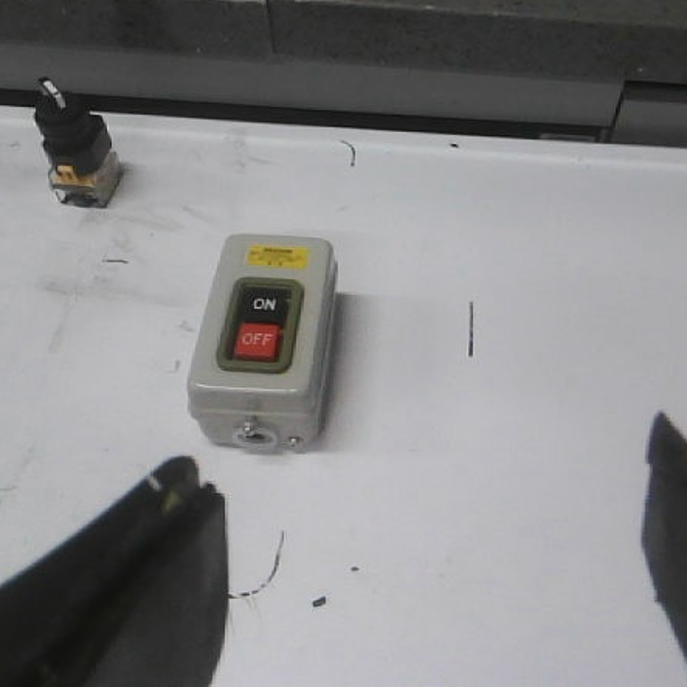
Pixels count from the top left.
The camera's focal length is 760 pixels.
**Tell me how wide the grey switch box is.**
6.0 cm

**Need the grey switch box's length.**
10.6 cm

